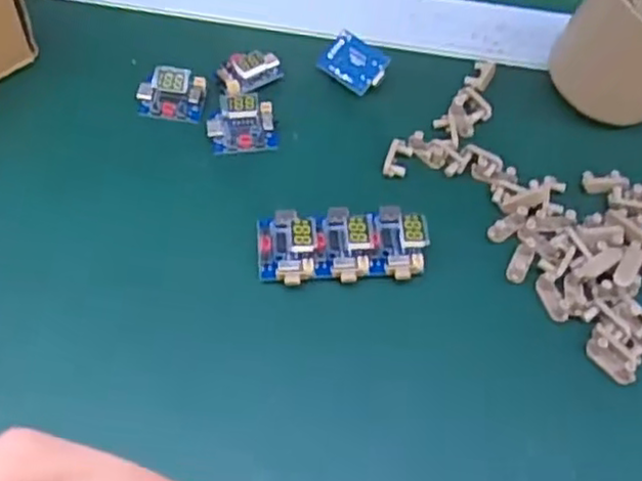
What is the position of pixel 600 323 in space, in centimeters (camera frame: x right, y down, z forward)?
(10.6, 3.2, 27.3)

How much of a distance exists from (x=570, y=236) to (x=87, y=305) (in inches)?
7.71

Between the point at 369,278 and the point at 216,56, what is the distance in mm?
137

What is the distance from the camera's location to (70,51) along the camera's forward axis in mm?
341

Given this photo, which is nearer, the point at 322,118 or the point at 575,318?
the point at 575,318

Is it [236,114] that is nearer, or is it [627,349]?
[627,349]

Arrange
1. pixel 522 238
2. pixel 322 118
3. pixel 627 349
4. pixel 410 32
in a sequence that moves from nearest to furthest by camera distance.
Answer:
1. pixel 627 349
2. pixel 522 238
3. pixel 322 118
4. pixel 410 32

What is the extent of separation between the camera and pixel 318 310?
0.275 metres

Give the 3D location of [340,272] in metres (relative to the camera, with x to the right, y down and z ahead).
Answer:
(0.008, 0.013, 0.277)

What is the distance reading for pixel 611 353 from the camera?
26.6cm

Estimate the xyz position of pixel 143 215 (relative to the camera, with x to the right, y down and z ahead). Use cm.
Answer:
(-7.4, -1.1, 29.2)

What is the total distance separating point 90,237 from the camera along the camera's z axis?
28.6cm

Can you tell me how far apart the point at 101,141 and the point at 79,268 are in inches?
2.46

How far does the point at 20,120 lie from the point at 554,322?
0.797ft

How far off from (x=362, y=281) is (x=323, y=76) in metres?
0.111

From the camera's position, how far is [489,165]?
307 millimetres

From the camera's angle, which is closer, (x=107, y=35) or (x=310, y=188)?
(x=310, y=188)

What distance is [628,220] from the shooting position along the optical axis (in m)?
0.297

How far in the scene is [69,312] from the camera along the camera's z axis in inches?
10.72

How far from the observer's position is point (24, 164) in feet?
0.986

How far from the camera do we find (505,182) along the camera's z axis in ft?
0.997

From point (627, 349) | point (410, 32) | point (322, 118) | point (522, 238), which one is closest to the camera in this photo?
point (627, 349)

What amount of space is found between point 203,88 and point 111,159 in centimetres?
5.4
